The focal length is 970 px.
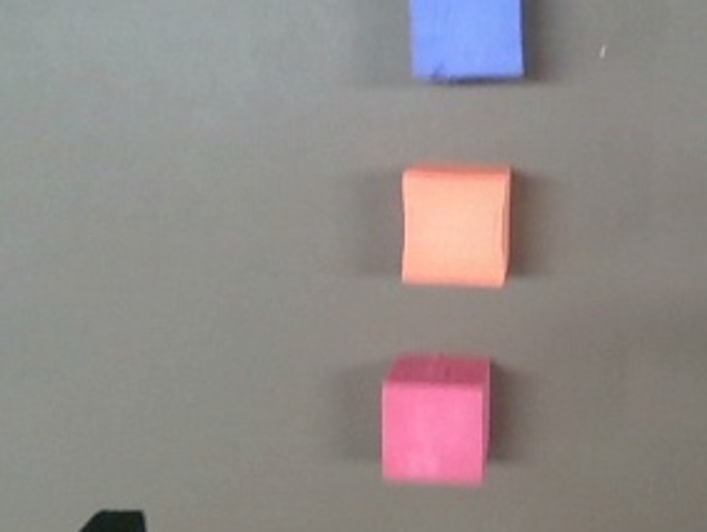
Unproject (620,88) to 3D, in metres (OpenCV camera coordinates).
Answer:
(0.163, -0.109, 0.572)

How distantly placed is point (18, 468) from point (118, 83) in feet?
0.88

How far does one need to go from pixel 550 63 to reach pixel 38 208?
1.124ft

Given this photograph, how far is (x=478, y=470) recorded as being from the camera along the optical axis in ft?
1.88

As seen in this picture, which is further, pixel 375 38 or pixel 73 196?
pixel 73 196

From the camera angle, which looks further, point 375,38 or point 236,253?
point 236,253

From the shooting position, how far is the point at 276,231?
0.63 m

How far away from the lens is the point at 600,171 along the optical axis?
58.4cm

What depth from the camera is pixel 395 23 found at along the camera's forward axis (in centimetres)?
59.3

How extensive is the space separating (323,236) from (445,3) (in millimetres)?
174

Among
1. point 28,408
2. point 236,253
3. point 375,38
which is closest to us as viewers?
point 375,38

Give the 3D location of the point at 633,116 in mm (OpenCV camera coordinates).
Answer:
(172, -92, 574)

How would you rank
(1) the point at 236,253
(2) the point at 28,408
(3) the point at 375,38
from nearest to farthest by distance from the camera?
(3) the point at 375,38 < (1) the point at 236,253 < (2) the point at 28,408

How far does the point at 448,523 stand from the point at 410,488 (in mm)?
34

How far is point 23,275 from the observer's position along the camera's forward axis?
670mm

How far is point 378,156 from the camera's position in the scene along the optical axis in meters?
0.61

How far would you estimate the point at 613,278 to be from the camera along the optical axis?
1.951ft

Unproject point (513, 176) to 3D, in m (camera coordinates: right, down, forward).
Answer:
(0.100, -0.056, 0.596)

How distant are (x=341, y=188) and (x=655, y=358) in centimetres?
22.6

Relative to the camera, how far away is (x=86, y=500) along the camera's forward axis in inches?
27.22

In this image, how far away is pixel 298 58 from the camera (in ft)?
2.00
